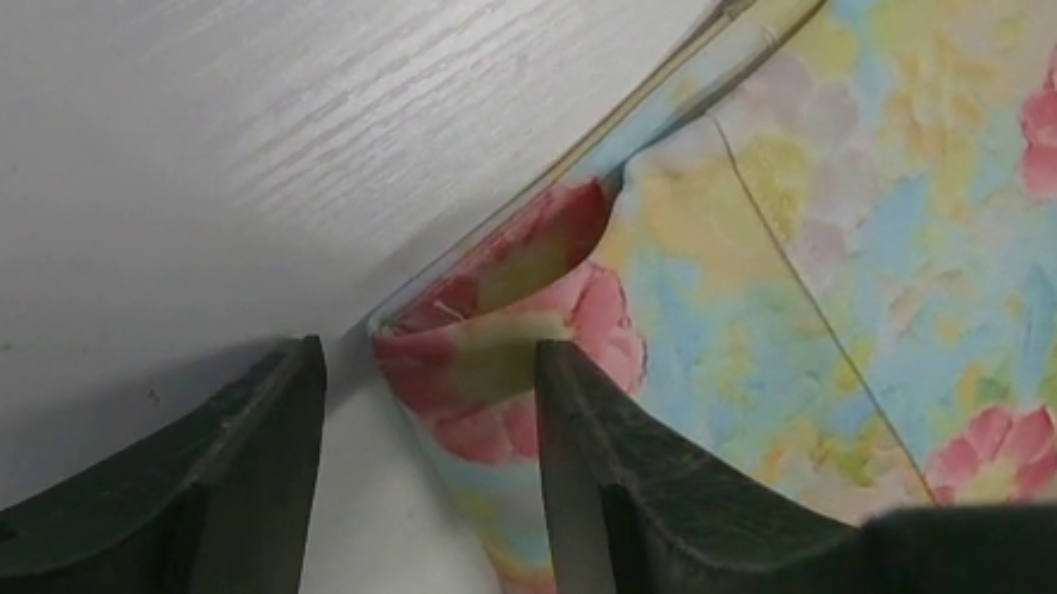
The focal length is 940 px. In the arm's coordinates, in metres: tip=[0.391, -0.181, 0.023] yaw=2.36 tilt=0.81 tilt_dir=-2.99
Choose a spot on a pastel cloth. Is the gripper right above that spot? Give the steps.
Pastel cloth: pixel (915, 275)
Spot straight below the gripper: (421, 353)
Offset right in the picture: about 0.114 m
Offset up in the picture: about -0.003 m
Picture right, in the arm's axes = (cos(yaw), sin(yaw)) = (cos(2.36), sin(2.36)) = (-0.710, 0.704)
Picture up, in the arm's axes = (-sin(yaw), cos(yaw)) = (-0.704, -0.710)
Move = offset right * picture right + offset up * picture up = 0.114 * (-0.710, 0.704) + (-0.003) * (-0.704, -0.710) = (-0.079, 0.082) m
New position = tip + move = (0.391, -0.181) + (-0.079, 0.082) = (0.312, -0.099) m
Distance to move = sqrt((-0.079)^2 + 0.082^2) = 0.114 m
Lined up (within 0.02 m)? 0.114 >= 0.02, so no
